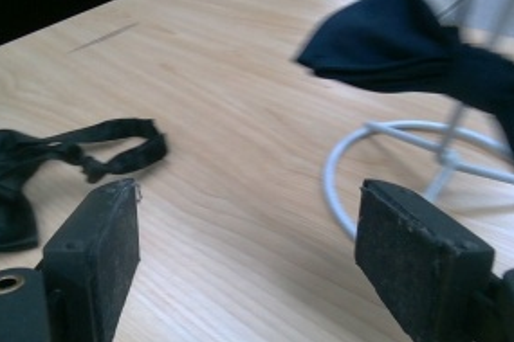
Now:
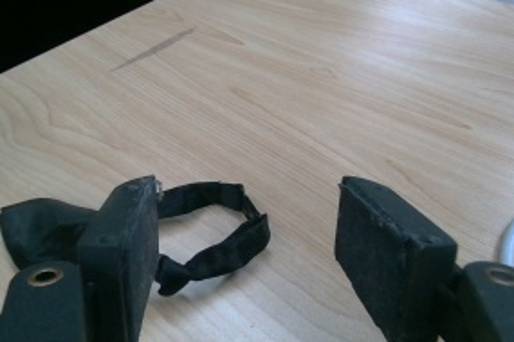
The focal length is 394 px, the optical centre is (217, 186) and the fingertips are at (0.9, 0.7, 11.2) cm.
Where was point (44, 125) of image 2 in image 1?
[11, 89]
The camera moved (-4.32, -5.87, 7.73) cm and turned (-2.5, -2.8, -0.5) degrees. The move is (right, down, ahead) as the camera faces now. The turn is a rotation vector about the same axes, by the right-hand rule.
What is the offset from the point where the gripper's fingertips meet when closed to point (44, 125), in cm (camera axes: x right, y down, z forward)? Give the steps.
In image 1: (11, 89)
Lens distortion: small
Corrected for the turn = (11, 89) rotated by (2.5, 2.8, 0.5) degrees = (34, 71)
Parallax in y = 71 - 125 = -54 px
Pixels from centre = 71 - 186 = -115 px
Depth = (focal length * move down - pixels from centre * move ahead) / parallax = (394 * (-5.87) - (-115) * 7.73) / (-54) = (-2312.78 - (-888.95)) / (-54) = -1423.83 / (-54) = 26.4 cm
Right of the camera = (x - centre x) * depth / focal length = (44 - 217) * 26.4 / 394 = -11.6 cm
Down from the camera = (y - centre y) * depth / focal length = (125 - 186) * 26.4 / 394 = -4.1 cm
Offset = (right, down, depth) - fingertips = (-11.6, -4.1, 26.4) - (0.9, 0.7, 11.2) = (-12.5, -4.8, 15.2) cm
Is that point where the fingertips would close? no
